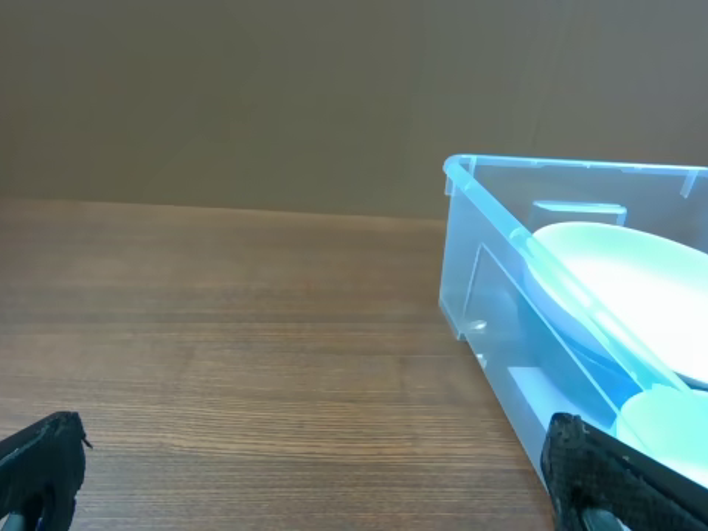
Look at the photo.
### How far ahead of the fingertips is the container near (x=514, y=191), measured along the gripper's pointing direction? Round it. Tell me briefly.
34 cm forward.

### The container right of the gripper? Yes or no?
yes

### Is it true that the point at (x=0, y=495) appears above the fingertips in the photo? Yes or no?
No.

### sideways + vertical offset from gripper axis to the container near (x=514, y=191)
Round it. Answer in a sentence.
Shift 18 cm right and 5 cm down.

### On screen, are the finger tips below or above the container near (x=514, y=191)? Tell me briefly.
The finger tips appear below the container near (x=514, y=191) in the 2D image.

